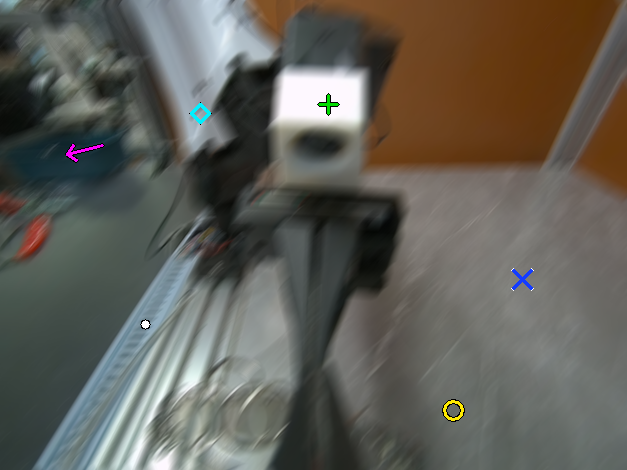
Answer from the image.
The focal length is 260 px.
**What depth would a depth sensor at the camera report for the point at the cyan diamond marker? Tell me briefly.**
Maybe 31.1 centimeters.

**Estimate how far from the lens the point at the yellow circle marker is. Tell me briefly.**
Roughly 24.4 centimeters from the viewpoint.

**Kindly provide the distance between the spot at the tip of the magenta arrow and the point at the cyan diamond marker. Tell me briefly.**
~47.9 centimeters

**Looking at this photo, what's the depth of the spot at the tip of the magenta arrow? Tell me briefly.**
It's about 57.3 centimeters away.

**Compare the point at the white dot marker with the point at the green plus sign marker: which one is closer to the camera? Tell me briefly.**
The point at the green plus sign marker is nearer the lens.

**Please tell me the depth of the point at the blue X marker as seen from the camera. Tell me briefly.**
I'd say 35.9 centimeters.

